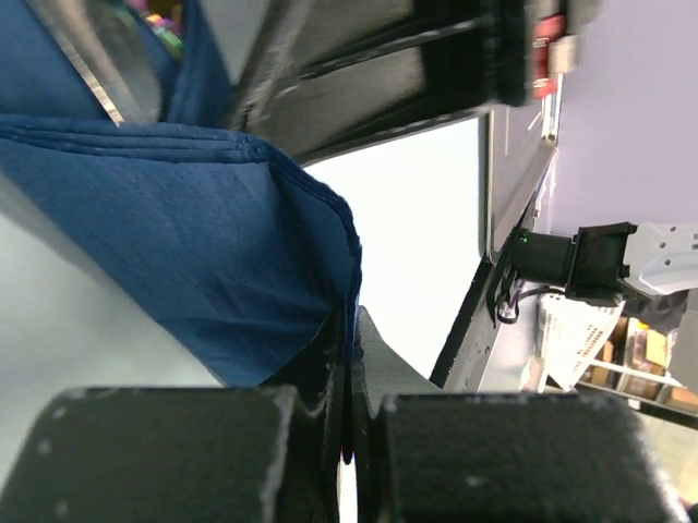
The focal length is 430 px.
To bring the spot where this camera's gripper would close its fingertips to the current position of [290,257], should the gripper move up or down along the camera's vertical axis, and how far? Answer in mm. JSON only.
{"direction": "up", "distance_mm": 20}

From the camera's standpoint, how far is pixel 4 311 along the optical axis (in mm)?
93

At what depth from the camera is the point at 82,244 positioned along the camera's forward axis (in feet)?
0.339

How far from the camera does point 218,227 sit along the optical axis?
0.370 ft

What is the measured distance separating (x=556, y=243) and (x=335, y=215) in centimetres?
46.5

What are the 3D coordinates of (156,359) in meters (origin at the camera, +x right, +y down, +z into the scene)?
(-0.060, 0.029, 0.130)

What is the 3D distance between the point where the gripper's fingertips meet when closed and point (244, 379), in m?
0.040

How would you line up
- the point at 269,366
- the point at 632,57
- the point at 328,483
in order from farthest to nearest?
the point at 632,57, the point at 269,366, the point at 328,483

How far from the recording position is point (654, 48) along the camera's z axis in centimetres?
58.0

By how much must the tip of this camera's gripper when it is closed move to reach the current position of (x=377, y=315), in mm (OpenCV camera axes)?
(17, 13, 107)

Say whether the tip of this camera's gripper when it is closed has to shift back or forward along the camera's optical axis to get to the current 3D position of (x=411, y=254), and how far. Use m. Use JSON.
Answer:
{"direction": "forward", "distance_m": 0.137}

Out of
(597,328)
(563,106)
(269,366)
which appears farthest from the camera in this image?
(597,328)

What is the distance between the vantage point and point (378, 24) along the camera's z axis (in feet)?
0.374

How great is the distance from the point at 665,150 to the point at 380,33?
0.735 meters

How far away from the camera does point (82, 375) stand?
110 mm

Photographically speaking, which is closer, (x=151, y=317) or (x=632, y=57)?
(x=151, y=317)

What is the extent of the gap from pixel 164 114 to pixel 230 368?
0.254 ft

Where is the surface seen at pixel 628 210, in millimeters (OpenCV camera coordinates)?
(489, -96, 747)

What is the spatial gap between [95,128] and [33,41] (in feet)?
0.065

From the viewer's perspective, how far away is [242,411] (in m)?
0.034

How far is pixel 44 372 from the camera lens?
102mm

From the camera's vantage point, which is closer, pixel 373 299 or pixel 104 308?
pixel 104 308

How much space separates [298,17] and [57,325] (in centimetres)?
9.6

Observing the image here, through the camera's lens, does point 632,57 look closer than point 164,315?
No

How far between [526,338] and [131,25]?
2.857 ft

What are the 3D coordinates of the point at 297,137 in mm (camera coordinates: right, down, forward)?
(-16, -37, 123)

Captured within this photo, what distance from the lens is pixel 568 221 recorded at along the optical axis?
0.822 metres
